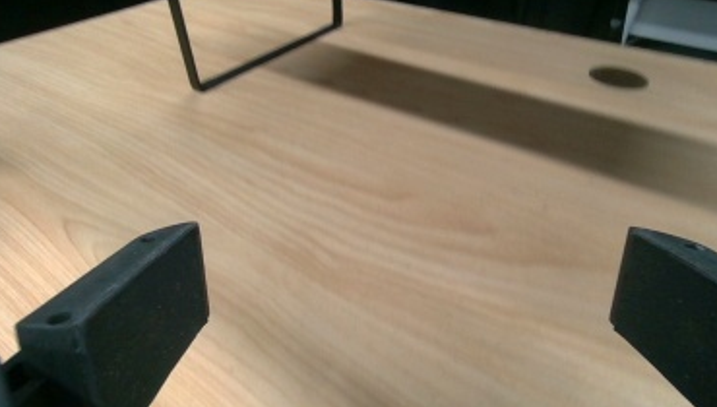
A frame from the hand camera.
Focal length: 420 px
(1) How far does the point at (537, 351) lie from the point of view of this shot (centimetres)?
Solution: Close to 17.4 cm.
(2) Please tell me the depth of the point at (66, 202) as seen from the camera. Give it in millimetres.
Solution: Looks like 265 mm.
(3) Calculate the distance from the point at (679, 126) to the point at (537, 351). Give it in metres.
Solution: About 0.237 m.
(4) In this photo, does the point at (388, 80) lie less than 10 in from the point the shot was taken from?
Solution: No
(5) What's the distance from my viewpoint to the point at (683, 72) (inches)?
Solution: Roughly 14.5 in from the viewpoint.
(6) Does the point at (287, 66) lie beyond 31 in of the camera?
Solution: No
